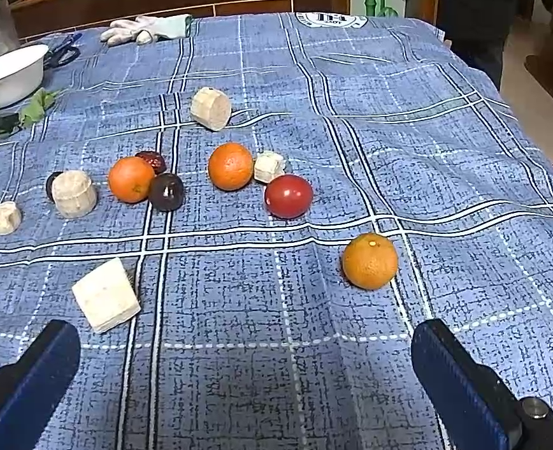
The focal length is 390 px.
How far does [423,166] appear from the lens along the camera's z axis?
281mm

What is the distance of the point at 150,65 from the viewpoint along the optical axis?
48.9 cm

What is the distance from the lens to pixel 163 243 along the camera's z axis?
0.839ft

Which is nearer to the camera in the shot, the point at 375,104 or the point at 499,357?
the point at 499,357

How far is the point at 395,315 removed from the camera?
0.690 ft

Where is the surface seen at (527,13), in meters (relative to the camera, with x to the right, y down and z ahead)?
(2.819, -2.259, 3.183)

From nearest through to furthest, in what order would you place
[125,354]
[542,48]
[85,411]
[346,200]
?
[85,411] < [125,354] < [346,200] < [542,48]

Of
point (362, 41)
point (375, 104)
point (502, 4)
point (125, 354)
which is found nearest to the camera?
point (125, 354)

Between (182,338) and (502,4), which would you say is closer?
(182,338)

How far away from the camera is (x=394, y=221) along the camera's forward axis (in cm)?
25.5

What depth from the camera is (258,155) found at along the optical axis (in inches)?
11.40

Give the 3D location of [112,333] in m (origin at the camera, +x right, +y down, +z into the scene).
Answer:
(-0.092, 0.062, 0.204)

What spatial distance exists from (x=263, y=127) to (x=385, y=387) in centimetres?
25.3

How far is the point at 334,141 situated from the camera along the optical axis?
0.33 meters

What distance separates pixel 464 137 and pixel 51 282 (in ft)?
1.18

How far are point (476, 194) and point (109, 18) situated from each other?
984 mm

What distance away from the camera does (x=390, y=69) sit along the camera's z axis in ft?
1.35

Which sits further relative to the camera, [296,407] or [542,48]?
[542,48]

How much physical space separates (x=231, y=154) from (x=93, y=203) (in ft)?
0.38

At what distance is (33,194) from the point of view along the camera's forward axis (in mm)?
295

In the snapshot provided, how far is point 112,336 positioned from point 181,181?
0.13 m

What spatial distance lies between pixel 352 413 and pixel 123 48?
0.58 m

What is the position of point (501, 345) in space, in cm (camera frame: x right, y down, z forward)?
(12.4, 6.6, 18.3)
